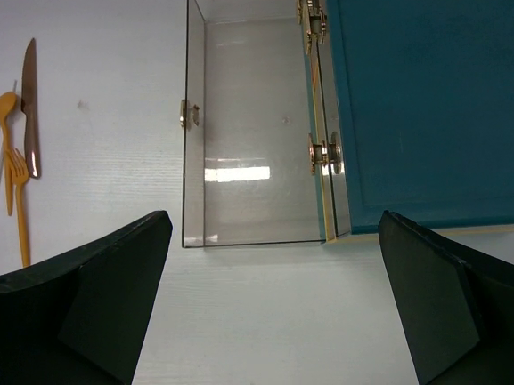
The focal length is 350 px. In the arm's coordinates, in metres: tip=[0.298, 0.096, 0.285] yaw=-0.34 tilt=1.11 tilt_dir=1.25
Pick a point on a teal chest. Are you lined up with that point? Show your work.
Teal chest: at (436, 74)
Spot straight below the gripper: (285, 245)
Offset right in the picture ≈ 0.101 m
Offset up in the picture ≈ 0.096 m
Picture right, in the arm's axes = (cos(yaw), sin(yaw)) = (cos(-0.34), sin(-0.34)) = (0.943, -0.333)
Picture up, in the arm's axes = (-sin(yaw), cos(yaw)) = (0.333, 0.943)
Move = offset right × picture right + offset up × picture up = 0.101 × (0.943, -0.333) + 0.096 × (0.333, 0.943) = (0.127, 0.057) m
Target = tip + move = (0.298, 0.096) + (0.127, 0.057) = (0.425, 0.153) m
Distance to move = √(0.127² + 0.057²) = 0.139 m
Lined up (within 0.02 m)? 0.139 ≥ 0.02, so no
